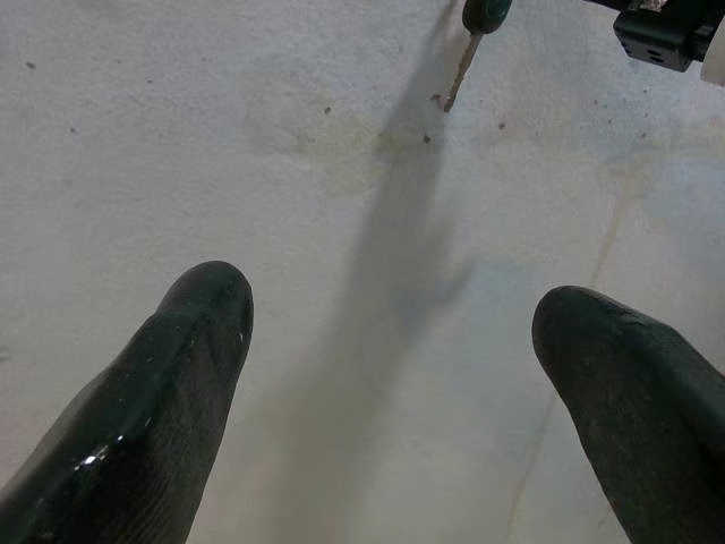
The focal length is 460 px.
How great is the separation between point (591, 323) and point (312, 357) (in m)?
0.316

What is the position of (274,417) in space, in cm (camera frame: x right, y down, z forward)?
(-7.8, 12.8, 40.5)

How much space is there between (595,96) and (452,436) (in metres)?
0.341

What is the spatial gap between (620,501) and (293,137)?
257mm

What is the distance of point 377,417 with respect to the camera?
43.8 cm

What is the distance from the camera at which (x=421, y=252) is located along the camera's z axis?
35.3cm

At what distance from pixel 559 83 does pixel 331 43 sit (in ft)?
0.508

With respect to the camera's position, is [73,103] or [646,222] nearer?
[73,103]

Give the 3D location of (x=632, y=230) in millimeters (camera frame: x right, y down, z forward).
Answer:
(228, -35, 391)

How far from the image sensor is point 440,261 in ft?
1.186

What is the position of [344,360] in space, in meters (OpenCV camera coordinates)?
(-0.016, 0.076, 0.391)

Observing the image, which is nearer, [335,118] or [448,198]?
[335,118]

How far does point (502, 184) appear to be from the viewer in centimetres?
33.8

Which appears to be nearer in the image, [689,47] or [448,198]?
[689,47]

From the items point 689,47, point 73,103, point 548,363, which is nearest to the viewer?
point 548,363

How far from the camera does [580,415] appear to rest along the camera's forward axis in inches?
3.41

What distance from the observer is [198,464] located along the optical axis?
0.073 metres

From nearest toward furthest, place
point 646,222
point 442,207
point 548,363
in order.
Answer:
point 548,363
point 442,207
point 646,222

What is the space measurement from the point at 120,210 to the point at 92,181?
0.022 meters

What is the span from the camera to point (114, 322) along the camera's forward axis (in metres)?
0.322

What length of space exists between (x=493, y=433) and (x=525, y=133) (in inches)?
12.60

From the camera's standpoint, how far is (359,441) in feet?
1.476

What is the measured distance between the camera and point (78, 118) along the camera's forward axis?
25.2 centimetres
